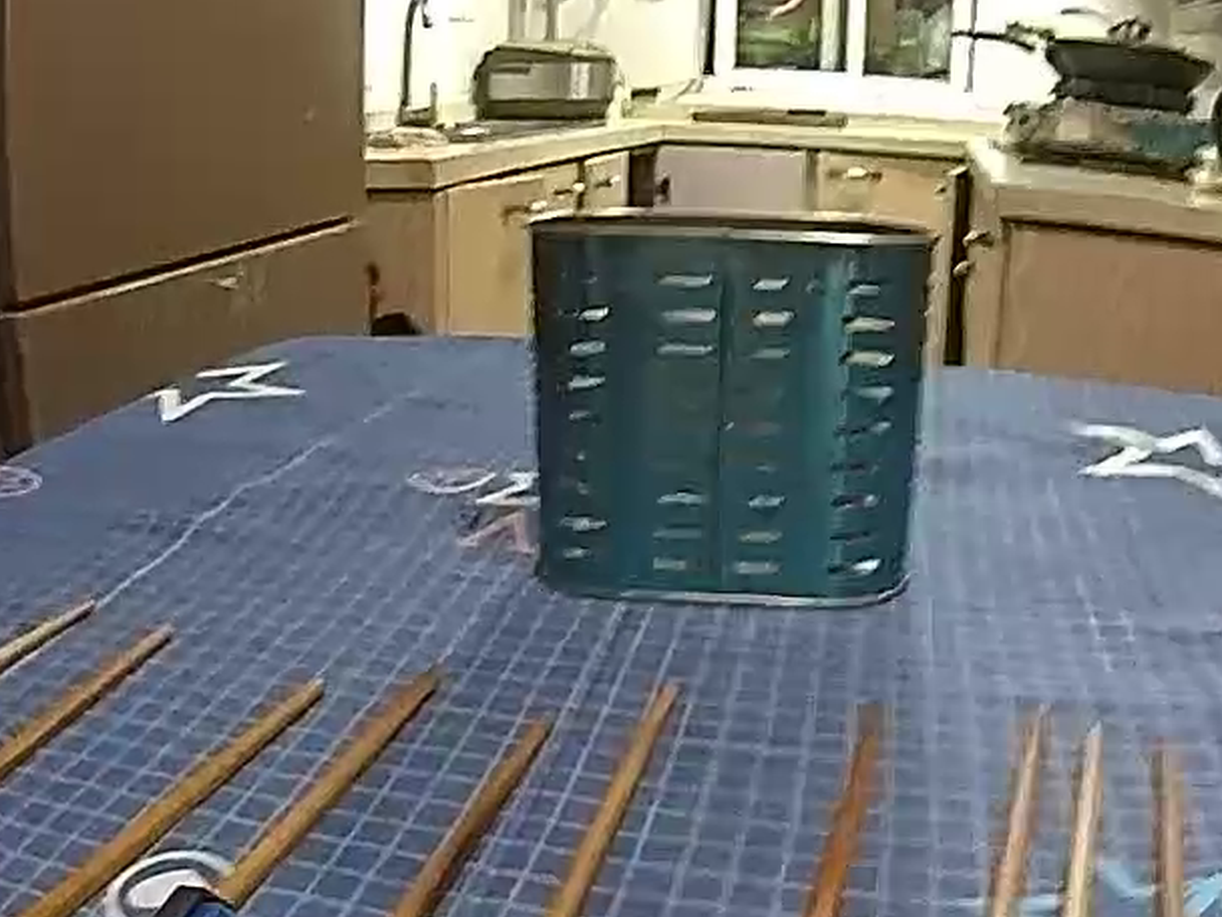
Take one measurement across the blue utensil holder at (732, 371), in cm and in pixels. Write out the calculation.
Actual size: about 14.4 cm
Edges: (536, 401), (919, 414)
Size in pixels = sqrt((919 - 536)^2 + (414 - 401)^2) = 383 px
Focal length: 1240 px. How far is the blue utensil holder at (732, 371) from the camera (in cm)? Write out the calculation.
Depth = focal length * actual size / size in pixels = 1240 * 14.4 / 383 = 46.6 cm
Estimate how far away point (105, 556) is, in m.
0.49
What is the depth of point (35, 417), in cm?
87.7
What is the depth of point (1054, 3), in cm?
317.0
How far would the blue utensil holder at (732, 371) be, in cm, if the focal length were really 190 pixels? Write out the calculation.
Depth = focal length * actual size / size in pixels = 190 * 14.4 / 383 = 7.1 cm
